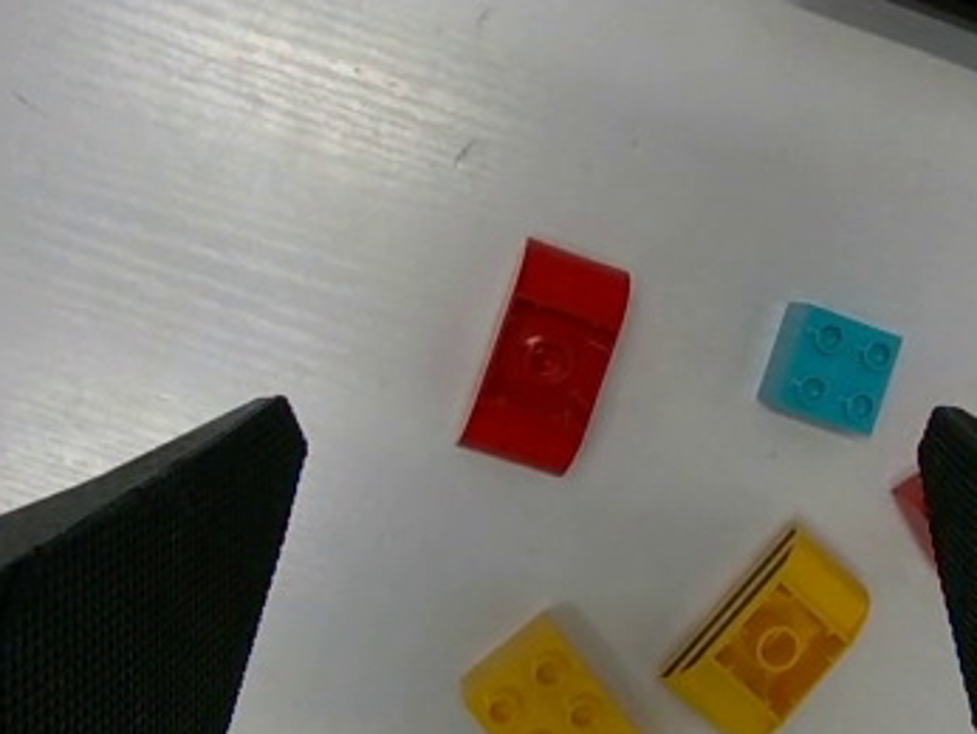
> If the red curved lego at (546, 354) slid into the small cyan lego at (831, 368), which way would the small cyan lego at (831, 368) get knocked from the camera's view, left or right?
Right.
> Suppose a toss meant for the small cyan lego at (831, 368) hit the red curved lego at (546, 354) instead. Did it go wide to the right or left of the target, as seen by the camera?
Left.
